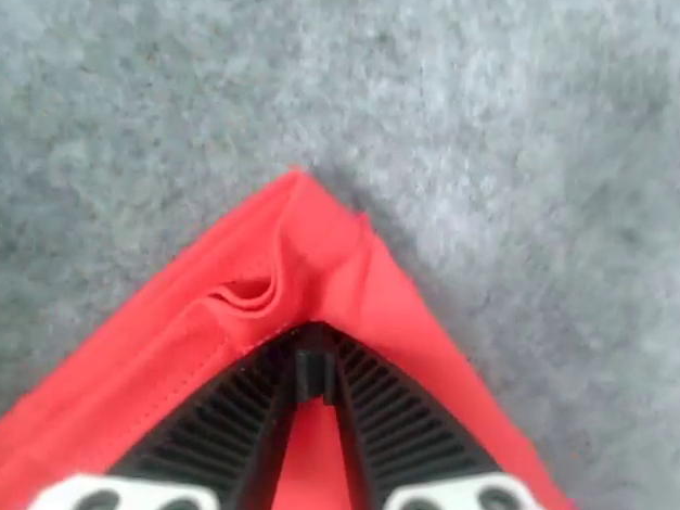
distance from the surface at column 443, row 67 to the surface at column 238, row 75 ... 4.5cm.
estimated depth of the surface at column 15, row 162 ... 10.7cm.
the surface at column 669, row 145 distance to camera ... 11.6cm.
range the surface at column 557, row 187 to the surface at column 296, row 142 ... 6.3cm.
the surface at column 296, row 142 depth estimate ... 11.2cm.
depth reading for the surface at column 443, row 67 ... 11.0cm.
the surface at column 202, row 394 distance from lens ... 9.9cm.
